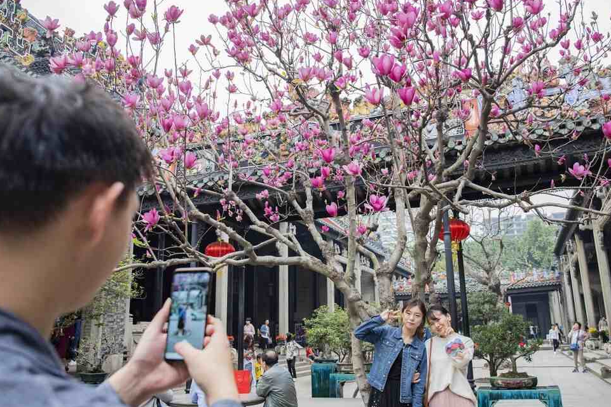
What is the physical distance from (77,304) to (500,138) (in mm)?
7901

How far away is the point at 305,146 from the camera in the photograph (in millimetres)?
6714

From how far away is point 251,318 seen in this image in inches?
815

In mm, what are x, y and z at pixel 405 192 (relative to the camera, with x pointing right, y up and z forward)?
(1015, 116, 4999)

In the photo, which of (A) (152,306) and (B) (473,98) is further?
(A) (152,306)

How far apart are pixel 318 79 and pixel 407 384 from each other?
2.82m

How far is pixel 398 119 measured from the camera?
5328 millimetres

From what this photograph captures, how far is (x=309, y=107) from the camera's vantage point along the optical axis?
441 centimetres

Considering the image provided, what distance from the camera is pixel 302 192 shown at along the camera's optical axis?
9111 millimetres

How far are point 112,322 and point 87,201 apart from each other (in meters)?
12.8

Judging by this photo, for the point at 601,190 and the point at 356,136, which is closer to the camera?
the point at 356,136

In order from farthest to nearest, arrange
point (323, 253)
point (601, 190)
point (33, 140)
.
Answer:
point (601, 190), point (323, 253), point (33, 140)

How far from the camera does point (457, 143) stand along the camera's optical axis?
7.98 m

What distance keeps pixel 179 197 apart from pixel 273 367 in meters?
2.89

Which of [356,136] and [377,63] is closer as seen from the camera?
[377,63]

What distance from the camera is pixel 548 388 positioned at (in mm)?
6413

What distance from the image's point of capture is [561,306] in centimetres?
3187

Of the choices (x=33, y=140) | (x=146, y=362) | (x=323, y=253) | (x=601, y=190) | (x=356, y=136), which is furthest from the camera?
(x=601, y=190)

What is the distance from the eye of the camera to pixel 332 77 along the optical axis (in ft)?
15.5

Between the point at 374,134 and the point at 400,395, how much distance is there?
3.65m

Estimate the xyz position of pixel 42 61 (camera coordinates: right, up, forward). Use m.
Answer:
(-5.74, 3.11, 11.32)

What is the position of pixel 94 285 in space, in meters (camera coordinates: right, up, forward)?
(-0.31, -0.12, 0.77)

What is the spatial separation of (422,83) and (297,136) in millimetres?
2750
